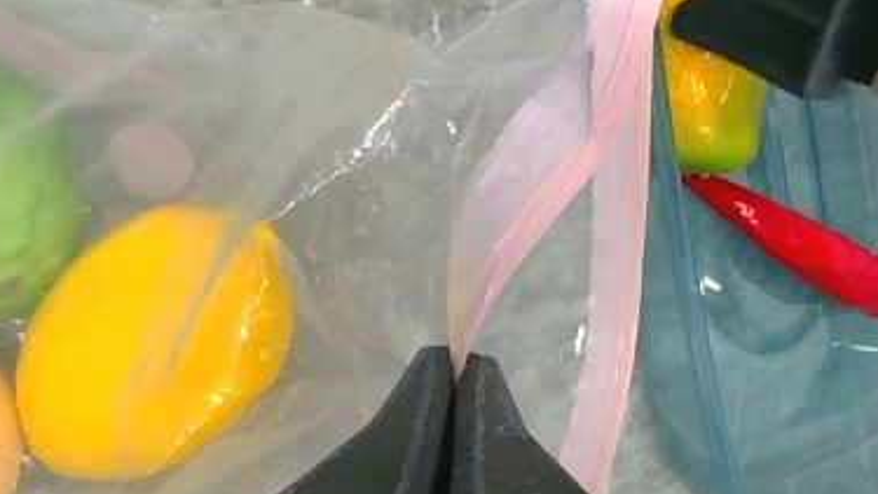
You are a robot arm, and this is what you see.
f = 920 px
1. If this photo were printed as a transparency, would the bag at (162, 244) appear on the left or right when viewed face-down? Answer in JSON.
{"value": "right"}
2. Which way should I slide the crop box to centre the bag at (162, 244), right or left? Answer in JSON.
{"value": "left"}
